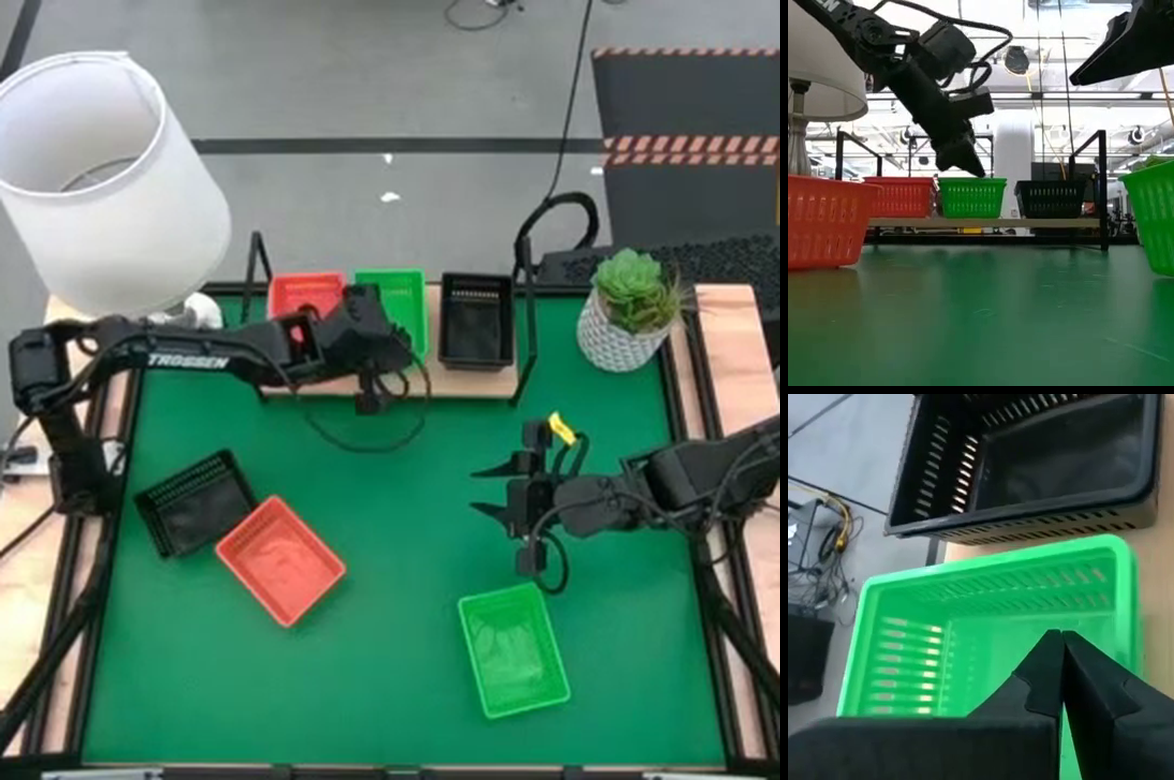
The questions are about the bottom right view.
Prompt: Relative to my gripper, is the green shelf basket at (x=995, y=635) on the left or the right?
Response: left

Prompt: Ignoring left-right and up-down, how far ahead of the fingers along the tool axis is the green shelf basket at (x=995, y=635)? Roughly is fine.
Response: 8 cm

